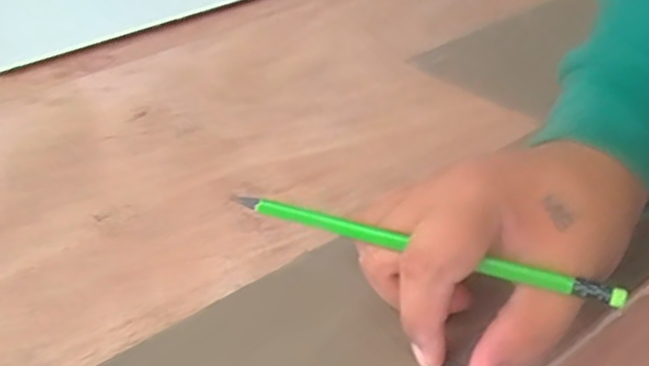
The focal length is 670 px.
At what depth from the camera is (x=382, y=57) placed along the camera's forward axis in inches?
20.73

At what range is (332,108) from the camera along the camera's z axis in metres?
0.460

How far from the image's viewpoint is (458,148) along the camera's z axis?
1.368ft

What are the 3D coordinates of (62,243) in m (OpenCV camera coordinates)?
(-0.141, 0.032, 0.359)

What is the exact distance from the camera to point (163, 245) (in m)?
0.354

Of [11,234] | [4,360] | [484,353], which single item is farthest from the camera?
[11,234]

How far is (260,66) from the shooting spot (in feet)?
1.713

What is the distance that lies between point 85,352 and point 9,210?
13.1 centimetres

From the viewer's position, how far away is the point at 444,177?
290 mm

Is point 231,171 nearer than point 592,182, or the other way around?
point 592,182

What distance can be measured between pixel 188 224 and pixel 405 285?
15.2cm

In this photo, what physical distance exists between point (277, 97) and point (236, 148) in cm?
6.9

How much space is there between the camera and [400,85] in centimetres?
48.1

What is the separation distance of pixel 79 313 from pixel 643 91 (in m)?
0.279

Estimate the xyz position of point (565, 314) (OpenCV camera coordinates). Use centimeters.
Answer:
(9.4, 5.1, 26.0)

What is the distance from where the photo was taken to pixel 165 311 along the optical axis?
0.315 metres

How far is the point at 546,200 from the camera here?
26.8 cm

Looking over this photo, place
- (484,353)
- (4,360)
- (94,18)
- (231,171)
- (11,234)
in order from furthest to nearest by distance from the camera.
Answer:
(94,18) > (231,171) > (11,234) > (4,360) > (484,353)

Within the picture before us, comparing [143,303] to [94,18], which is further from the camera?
[94,18]

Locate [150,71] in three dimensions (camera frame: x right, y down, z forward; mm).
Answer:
(-137, -88, 524)

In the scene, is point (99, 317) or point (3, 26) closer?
point (99, 317)

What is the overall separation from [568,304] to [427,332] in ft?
0.182

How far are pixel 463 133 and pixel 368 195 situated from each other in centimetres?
9.1
